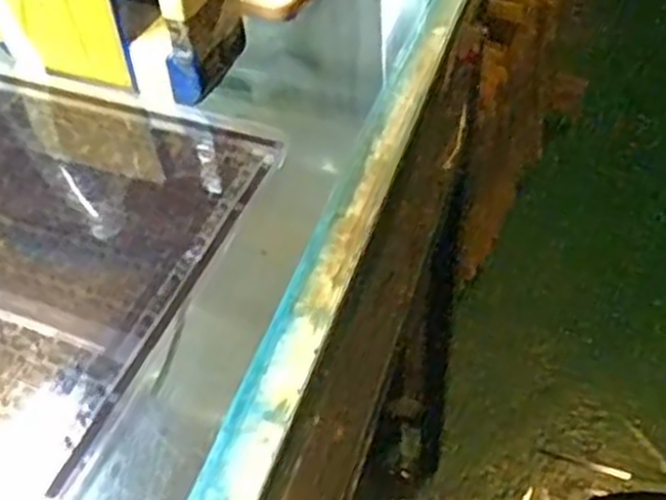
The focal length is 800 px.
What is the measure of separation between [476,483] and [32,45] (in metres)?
0.861

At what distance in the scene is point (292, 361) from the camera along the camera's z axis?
312 millimetres

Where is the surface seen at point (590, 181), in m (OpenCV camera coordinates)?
(0.473, -0.126, 1.438)

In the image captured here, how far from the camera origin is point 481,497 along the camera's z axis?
107.5 cm

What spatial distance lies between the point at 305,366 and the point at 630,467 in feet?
3.048

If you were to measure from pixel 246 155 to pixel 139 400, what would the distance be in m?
0.130

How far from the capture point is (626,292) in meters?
1.298

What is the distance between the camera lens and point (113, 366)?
30.6cm

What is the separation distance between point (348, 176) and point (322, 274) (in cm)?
5.7

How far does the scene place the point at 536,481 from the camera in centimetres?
108.6

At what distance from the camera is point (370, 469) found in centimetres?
107.0

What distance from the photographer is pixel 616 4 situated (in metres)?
1.251

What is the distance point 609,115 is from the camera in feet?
4.902

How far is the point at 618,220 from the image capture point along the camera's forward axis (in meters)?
1.427

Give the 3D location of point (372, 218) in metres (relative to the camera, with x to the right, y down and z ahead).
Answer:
(0.018, -0.015, 0.359)

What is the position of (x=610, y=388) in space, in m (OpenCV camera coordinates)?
(0.408, 0.201, 1.168)
